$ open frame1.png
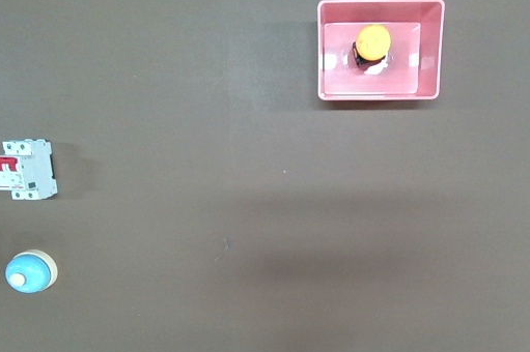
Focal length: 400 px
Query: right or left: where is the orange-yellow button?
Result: Right.
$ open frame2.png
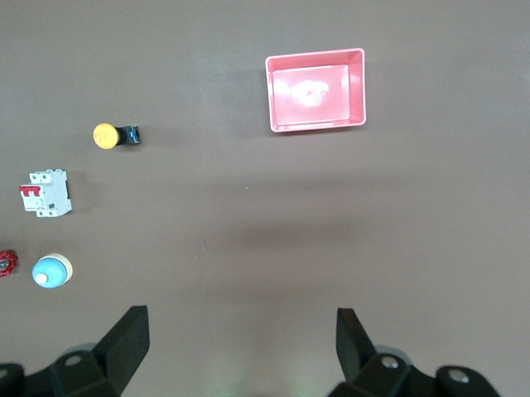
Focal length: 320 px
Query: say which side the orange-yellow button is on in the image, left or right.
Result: Left.
